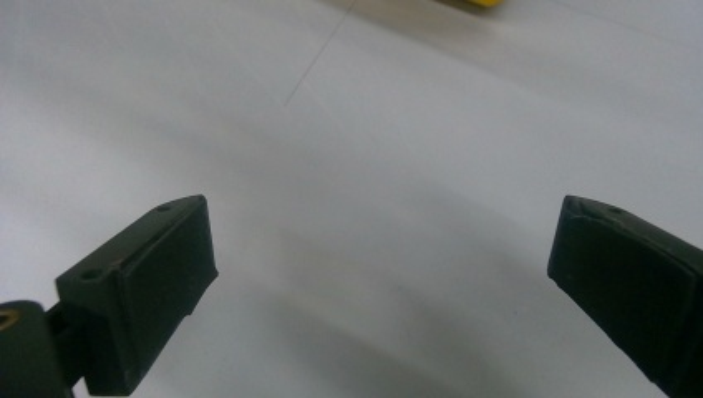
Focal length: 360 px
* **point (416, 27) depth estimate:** 18.5 cm.
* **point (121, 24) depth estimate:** 16.9 cm.
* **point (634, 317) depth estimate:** 6.4 cm.
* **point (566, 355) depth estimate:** 12.4 cm.
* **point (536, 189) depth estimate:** 15.0 cm.
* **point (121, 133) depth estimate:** 14.4 cm.
